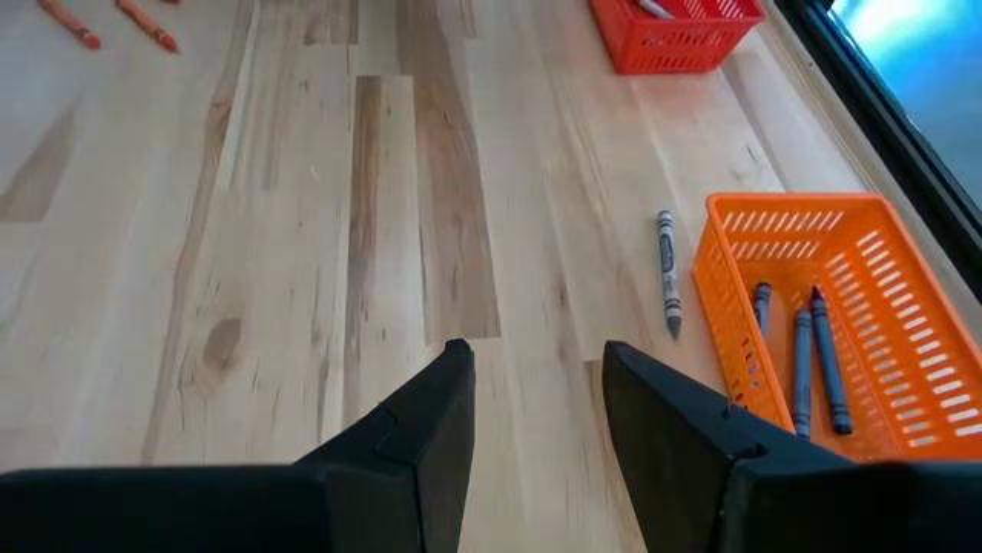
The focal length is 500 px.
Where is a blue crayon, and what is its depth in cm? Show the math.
Pixel: (820, 312)
Edge pixels: (814, 287), (844, 433)
Size in the image = √((844 − 814)² + (433 − 287)²) = 149 px
Physical size ≈ 8.9 cm
Distance from the camera = focal length × physical size / size in the image = 500 × 8.9 / 149 = 29.9 cm
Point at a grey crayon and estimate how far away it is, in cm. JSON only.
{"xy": [666, 232], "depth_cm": 32.7}
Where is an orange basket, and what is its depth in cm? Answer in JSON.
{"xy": [789, 240], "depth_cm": 30.6}
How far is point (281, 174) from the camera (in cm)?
33.3
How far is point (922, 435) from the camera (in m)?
0.258
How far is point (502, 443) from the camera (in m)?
0.256
